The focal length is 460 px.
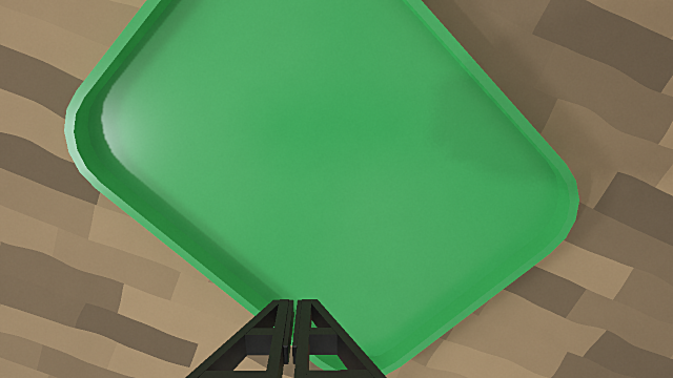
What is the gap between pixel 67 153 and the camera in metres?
0.201

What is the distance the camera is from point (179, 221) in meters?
0.207

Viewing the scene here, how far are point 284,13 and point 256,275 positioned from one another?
0.380 feet

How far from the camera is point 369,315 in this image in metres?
0.222

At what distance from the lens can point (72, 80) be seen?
0.623ft

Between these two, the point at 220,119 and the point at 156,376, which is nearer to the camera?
the point at 220,119

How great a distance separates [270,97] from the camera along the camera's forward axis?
0.615 feet

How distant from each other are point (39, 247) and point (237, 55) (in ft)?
0.436

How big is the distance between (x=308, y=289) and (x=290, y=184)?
53 millimetres

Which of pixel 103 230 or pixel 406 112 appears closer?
pixel 406 112

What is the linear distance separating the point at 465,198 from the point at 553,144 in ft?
0.140

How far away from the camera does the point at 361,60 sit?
0.181 m

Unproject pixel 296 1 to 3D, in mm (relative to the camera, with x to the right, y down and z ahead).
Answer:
(-15, -71, 175)

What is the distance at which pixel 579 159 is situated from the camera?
19.6 cm

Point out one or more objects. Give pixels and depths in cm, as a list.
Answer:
- tray (323,161): 19.6 cm

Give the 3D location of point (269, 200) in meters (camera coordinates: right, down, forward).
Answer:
(-0.029, 0.005, 0.203)

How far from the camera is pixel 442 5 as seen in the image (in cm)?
17.7

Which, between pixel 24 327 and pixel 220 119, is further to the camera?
pixel 24 327
